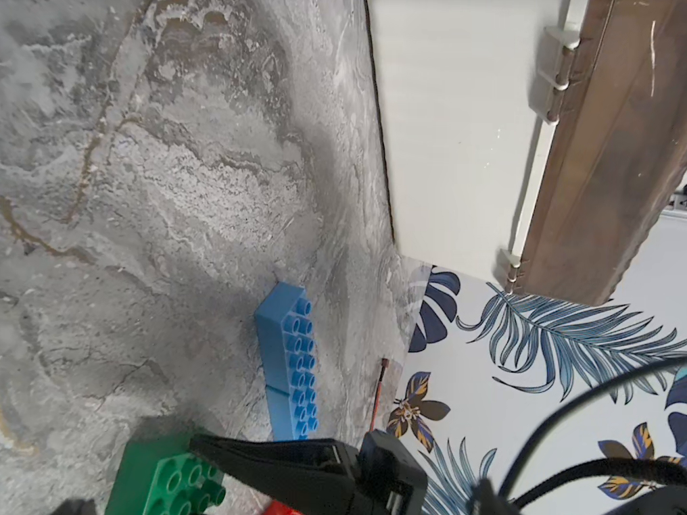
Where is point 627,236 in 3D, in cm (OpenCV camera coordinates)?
(22.0, -1.4, 39.0)

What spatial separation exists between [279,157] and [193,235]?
0.080m

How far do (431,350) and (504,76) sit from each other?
645 millimetres

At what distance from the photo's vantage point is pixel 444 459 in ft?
2.695

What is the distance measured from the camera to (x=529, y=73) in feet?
1.008

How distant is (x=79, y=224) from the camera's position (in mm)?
143

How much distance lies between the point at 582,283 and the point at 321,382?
25.6cm

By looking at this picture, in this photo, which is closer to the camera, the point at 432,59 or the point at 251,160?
the point at 251,160

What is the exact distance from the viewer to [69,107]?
13.2 centimetres

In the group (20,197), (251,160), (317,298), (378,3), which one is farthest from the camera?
(317,298)

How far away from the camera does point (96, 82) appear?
139mm

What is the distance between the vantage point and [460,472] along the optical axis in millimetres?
809

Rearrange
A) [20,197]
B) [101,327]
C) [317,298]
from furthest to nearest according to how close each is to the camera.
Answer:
[317,298]
[101,327]
[20,197]

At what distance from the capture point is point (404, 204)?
472 millimetres

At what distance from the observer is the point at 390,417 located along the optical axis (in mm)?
871

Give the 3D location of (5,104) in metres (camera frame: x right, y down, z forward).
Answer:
(-0.093, -0.039, 0.115)

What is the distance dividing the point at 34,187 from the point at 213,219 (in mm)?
90

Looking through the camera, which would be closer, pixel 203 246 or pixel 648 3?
pixel 203 246

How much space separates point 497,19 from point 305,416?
0.271 metres

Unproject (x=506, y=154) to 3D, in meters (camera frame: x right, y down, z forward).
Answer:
(0.119, -0.072, 0.363)

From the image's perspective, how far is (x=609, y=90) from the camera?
301 millimetres

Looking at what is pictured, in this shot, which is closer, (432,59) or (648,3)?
(648,3)

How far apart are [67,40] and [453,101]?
10.83 inches
